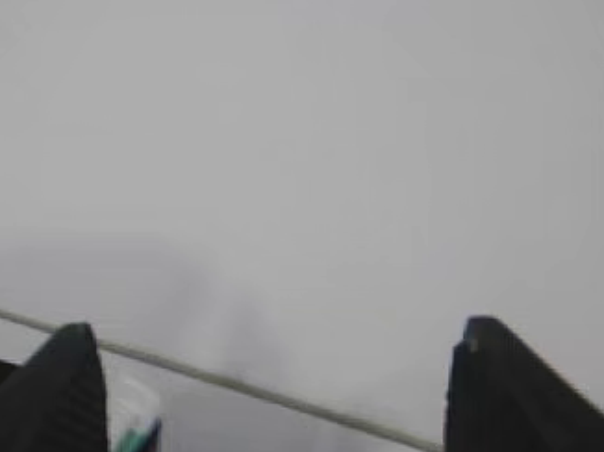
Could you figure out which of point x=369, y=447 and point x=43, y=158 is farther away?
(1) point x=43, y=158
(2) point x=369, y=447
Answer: (1)
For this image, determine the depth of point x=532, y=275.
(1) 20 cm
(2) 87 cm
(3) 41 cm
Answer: (3)
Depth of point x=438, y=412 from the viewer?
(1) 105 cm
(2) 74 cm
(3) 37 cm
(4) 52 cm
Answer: (3)
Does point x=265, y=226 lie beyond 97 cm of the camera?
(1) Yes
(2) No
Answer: (2)
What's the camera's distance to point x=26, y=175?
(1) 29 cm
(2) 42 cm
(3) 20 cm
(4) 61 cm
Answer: (2)
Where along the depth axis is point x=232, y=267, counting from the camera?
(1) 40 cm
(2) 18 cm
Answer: (1)
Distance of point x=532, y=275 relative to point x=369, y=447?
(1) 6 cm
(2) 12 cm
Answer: (2)
